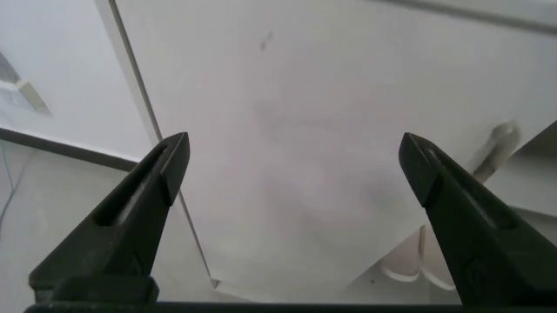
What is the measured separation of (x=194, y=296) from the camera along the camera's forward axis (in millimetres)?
674

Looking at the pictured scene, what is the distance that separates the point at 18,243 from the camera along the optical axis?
709 millimetres

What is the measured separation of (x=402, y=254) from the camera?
0.440 m

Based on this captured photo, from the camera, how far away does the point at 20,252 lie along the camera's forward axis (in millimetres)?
699

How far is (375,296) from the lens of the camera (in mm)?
565

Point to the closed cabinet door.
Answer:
[331, 130]

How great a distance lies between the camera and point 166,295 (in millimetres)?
668

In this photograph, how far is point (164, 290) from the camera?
2.204ft

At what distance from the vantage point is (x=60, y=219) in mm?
749
